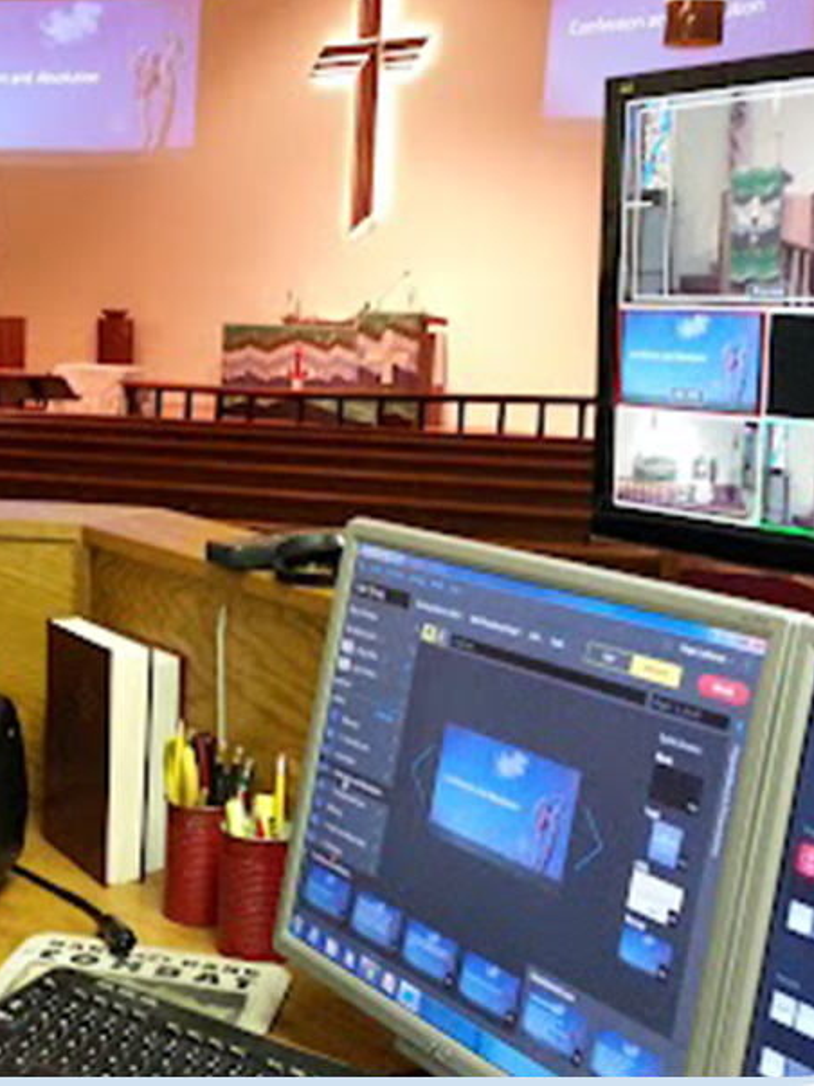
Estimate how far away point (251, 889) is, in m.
1.387
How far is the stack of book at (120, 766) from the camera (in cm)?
158.2
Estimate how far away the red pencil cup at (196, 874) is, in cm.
147.1
